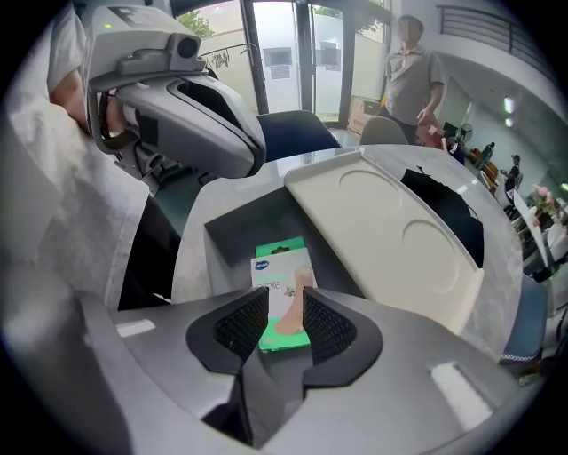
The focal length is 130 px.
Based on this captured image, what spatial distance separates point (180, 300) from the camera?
5.90 inches

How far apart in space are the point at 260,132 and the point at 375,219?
0.437 ft

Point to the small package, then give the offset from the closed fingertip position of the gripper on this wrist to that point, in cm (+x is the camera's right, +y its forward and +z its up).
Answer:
(280, 265), offset (0.1, 4.2, 0.5)

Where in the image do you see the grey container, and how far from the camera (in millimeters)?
(233, 238), 188 millimeters

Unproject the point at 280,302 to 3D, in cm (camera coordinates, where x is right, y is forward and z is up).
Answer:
(-0.5, 12.4, -8.1)

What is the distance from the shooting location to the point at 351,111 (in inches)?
74.07

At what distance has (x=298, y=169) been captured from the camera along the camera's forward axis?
0.163 m

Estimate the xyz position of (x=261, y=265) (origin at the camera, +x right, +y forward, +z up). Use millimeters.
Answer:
(-28, 151, -49)

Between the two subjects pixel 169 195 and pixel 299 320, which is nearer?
pixel 299 320

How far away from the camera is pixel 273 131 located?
379 millimetres

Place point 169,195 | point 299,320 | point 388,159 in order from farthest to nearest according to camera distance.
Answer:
point 169,195
point 388,159
point 299,320

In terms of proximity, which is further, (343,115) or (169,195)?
(343,115)

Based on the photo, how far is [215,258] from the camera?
0.479 ft

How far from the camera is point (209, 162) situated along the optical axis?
0.206 feet

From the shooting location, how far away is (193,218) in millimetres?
240

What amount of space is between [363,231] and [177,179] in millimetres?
2495

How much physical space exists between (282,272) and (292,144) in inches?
15.82

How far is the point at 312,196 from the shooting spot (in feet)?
0.494

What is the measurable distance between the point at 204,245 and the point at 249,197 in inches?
5.72
